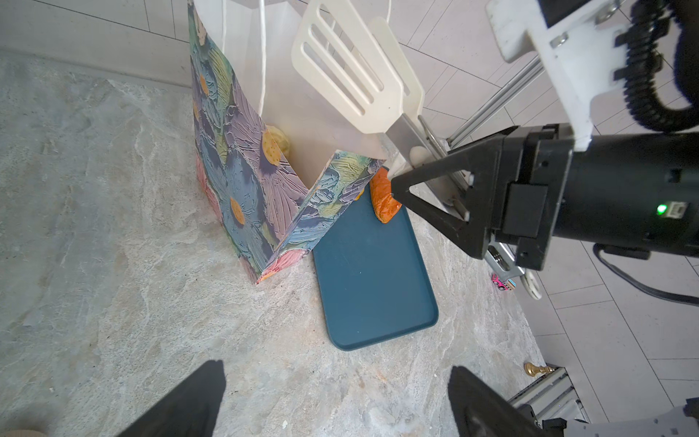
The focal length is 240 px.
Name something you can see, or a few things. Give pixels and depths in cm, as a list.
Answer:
- paper bag [242,181]: 27.2 cm

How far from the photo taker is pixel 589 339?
24.41 inches

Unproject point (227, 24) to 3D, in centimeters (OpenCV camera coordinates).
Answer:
(-11.1, -19.4, 24.6)

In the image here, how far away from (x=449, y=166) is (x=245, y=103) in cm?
16.4

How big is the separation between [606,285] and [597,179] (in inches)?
27.74

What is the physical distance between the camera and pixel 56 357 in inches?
11.08

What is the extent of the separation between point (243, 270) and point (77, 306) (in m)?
0.198

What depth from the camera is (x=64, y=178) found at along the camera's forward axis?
0.350 meters

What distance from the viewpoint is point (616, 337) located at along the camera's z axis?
57.9 centimetres

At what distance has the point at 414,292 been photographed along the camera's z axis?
53.9 centimetres

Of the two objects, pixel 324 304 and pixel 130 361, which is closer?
pixel 130 361

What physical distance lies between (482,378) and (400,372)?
22.2 centimetres

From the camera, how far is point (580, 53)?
12.7 cm

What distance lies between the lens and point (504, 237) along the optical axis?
146mm

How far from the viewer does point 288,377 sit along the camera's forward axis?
1.233ft

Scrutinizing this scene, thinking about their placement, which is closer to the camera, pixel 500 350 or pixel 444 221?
pixel 444 221

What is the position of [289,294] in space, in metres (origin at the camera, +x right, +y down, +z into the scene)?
(-0.084, 0.101, 0.424)

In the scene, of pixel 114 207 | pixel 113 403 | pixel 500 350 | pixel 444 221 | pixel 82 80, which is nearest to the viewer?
pixel 444 221
